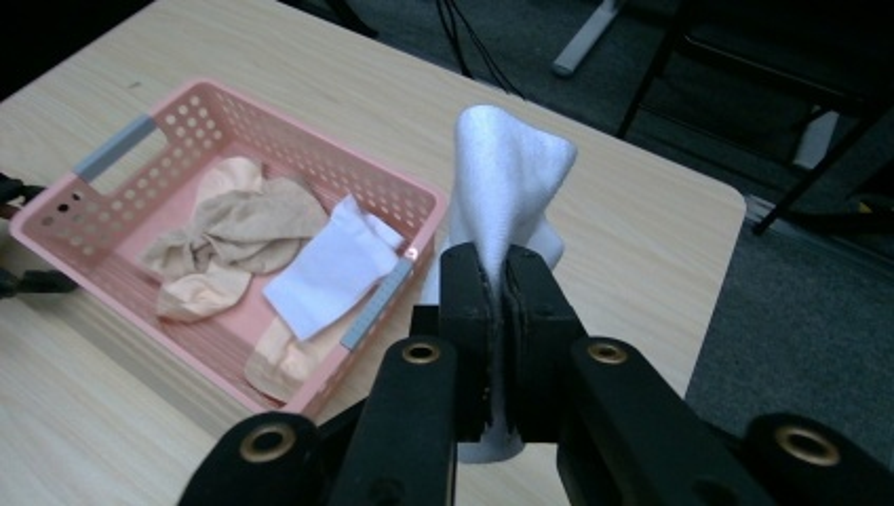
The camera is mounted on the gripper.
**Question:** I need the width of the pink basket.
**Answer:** 8.4 inches

